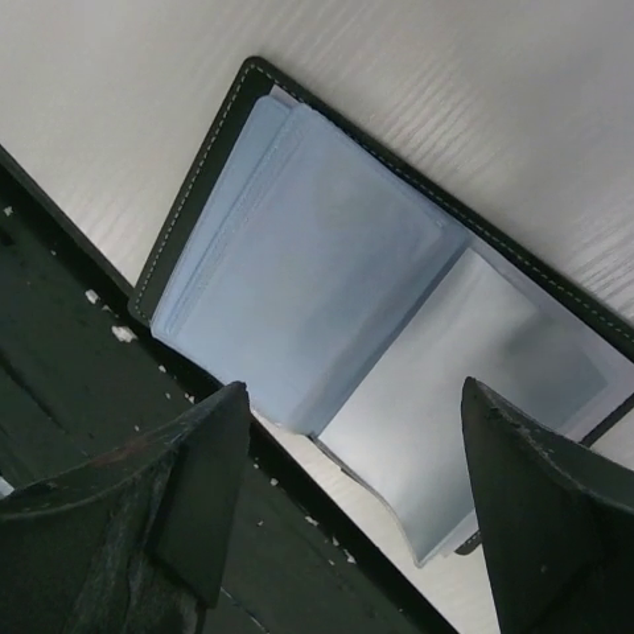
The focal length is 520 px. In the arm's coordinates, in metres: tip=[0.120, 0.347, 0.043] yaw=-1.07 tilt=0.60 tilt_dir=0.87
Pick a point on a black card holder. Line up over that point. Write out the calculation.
Black card holder: pixel (256, 79)
Where the gripper would land: (379, 353)
Offset right in the picture: about -0.040 m
Offset up in the picture: about 0.087 m
Picture right, in the arm's axes = (cos(yaw), sin(yaw)) = (cos(-1.07), sin(-1.07)) = (0.480, -0.877)
Picture up, in the arm's axes = (-sin(yaw), cos(yaw)) = (0.877, 0.480)
Move = offset right * picture right + offset up * picture up = -0.040 * (0.480, -0.877) + 0.087 * (0.877, 0.480) = (0.057, 0.077) m
Goal = tip + move = (0.120, 0.347) + (0.057, 0.077) = (0.177, 0.424) m
Length of the move = sqrt(0.057^2 + 0.077^2) = 0.096 m
Lined up to begin with (within 0.02 m)? 0.096 >= 0.02, so no
